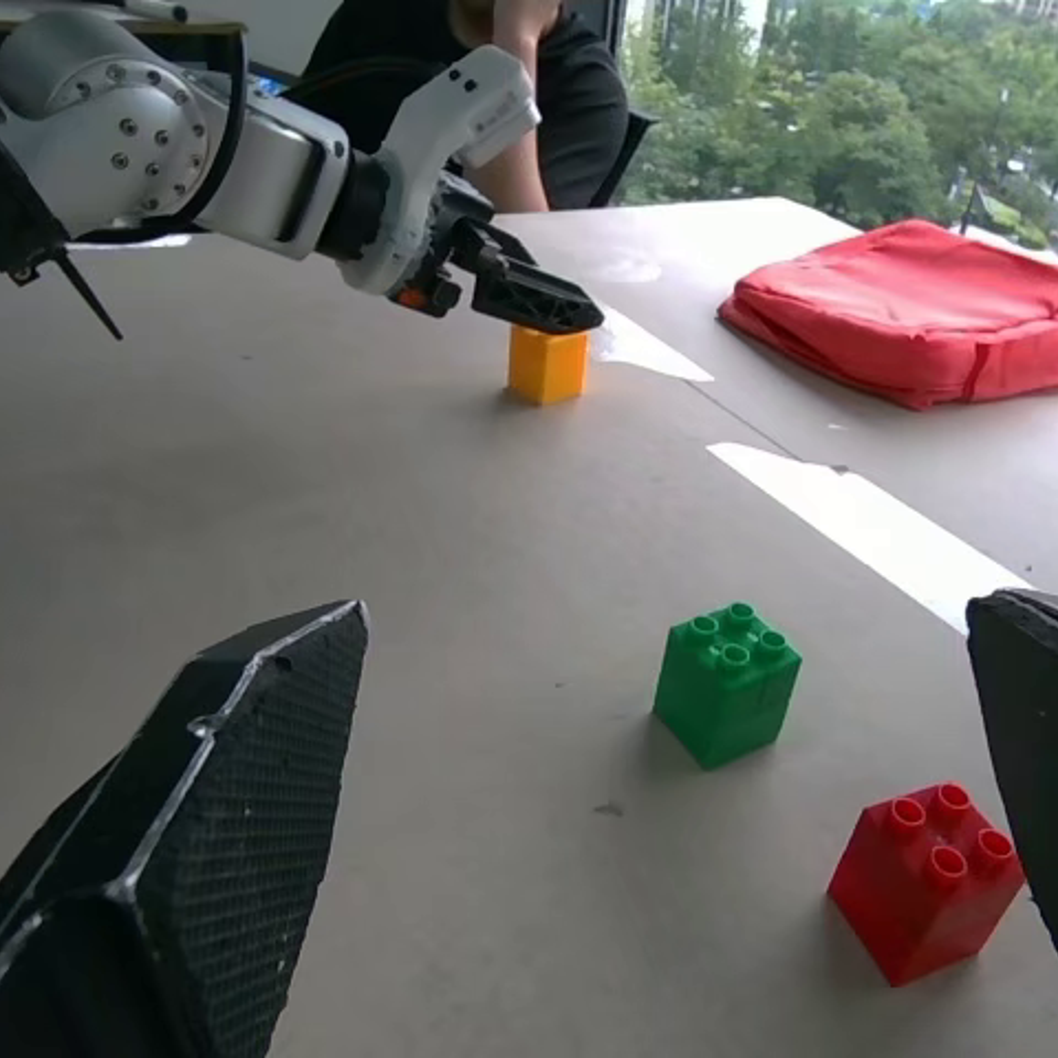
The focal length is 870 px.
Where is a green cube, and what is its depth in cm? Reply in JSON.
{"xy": [728, 684], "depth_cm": 25.6}
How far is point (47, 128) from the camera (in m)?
0.285
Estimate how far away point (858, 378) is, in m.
0.519
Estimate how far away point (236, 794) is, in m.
0.068
